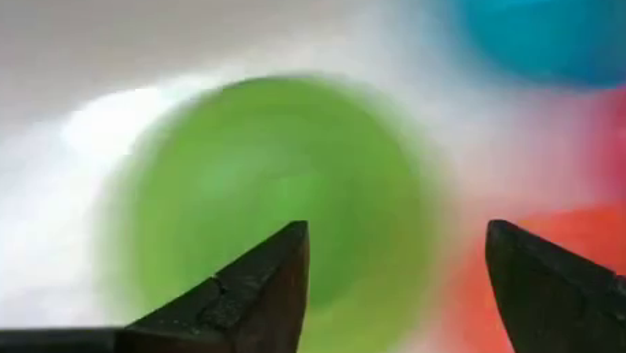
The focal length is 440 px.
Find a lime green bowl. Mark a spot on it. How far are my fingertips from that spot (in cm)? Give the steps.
Where the fingertips would meet: pixel (399, 243), depth ≈ 11.0 cm
Lime green bowl: pixel (279, 152), depth ≈ 21.0 cm
Forward = object depth − fingertip depth = 21.0 − 11.0 = 10.0 cm
Right of the fingertips ≈ -4.7 cm
Down from the fingertips ≈ -2.5 cm
Distance = √(forward² + right² + down²) = √(10.0² + (-4.7)² + (-2.5)²) = 11.3 cm
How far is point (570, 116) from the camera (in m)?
0.245
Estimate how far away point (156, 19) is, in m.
0.196
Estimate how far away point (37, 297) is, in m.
0.189
